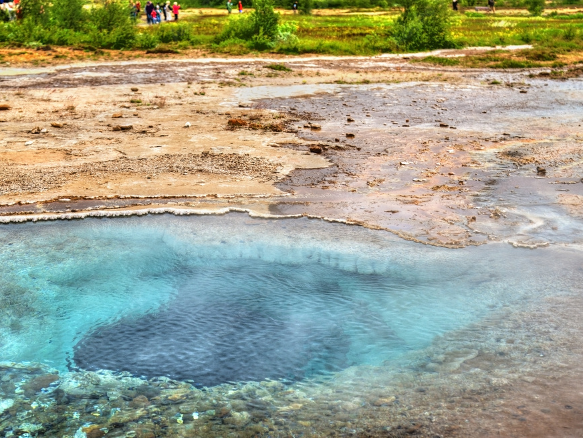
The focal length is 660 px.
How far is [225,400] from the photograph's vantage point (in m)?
3.80

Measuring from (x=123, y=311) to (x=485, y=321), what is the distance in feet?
8.62

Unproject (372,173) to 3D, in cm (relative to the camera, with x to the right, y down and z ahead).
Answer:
(97, -55, 798)

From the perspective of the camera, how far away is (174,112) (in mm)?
11007

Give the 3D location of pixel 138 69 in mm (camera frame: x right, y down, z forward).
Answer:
(-3833, -3733, 16359)

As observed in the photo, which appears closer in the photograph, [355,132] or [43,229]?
[43,229]

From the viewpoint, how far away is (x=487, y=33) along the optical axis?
27.3m

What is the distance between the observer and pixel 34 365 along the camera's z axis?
13.7ft

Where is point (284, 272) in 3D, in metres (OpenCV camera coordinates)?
(-0.06, 0.44, 5.50)

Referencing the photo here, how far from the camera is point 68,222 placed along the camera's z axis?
20.6 ft

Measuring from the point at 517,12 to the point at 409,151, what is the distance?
133 feet

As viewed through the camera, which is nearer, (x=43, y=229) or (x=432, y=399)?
(x=432, y=399)

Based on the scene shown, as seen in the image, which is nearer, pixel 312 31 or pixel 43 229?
pixel 43 229

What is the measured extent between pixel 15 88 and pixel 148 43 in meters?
8.11

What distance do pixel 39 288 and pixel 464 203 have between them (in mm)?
4280

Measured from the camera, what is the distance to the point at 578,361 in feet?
13.7

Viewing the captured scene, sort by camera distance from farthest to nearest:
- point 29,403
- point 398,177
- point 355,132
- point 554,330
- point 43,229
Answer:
point 355,132
point 398,177
point 43,229
point 554,330
point 29,403

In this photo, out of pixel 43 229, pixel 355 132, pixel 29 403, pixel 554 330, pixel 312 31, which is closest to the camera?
pixel 29 403

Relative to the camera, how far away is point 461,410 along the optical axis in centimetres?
371

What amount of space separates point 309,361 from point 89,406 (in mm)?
1371

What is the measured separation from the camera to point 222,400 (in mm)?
3797

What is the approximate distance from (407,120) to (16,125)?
621 cm

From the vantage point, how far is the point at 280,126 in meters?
10.0
